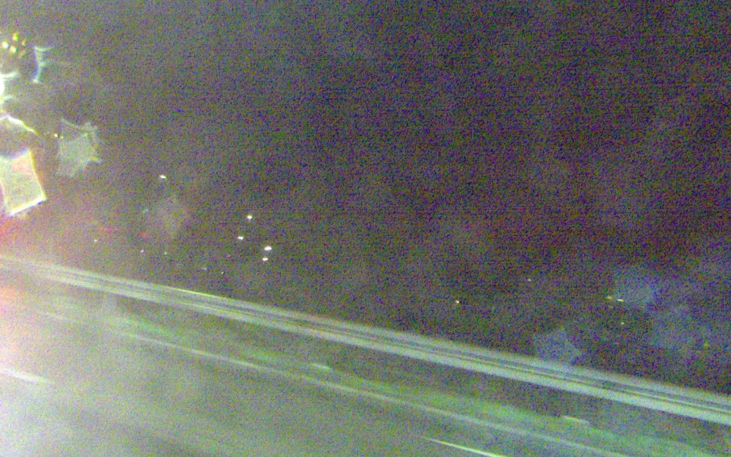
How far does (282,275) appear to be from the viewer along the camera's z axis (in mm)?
14356

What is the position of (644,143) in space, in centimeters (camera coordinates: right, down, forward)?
(712, -210, 1894)

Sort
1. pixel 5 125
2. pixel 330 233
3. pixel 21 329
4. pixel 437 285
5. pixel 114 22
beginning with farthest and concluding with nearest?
pixel 5 125 → pixel 437 285 → pixel 330 233 → pixel 21 329 → pixel 114 22

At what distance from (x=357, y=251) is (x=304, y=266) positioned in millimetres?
1795

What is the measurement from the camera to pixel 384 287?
14452 mm

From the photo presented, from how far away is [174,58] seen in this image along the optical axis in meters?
3.01

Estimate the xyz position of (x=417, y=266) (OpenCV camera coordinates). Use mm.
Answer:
(967, 700, 13462)

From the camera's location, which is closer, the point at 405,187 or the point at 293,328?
the point at 293,328

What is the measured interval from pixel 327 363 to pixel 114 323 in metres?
3.54

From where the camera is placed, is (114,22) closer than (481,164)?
Yes

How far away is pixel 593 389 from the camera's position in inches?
322

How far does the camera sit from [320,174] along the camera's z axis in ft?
47.9

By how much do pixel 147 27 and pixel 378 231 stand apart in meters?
12.8

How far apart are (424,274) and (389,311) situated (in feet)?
5.69

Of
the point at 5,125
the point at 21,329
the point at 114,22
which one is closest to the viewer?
the point at 114,22

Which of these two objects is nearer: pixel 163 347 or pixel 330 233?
pixel 163 347

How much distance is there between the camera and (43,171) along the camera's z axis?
24.5 m

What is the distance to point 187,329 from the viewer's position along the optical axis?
1078 cm

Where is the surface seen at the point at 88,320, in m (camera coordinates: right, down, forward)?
(-4.59, 1.46, 10.94)

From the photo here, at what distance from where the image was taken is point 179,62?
3.02 metres

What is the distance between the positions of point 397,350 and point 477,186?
6.46m

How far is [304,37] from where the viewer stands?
50.5 inches

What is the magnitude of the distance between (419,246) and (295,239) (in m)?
2.98
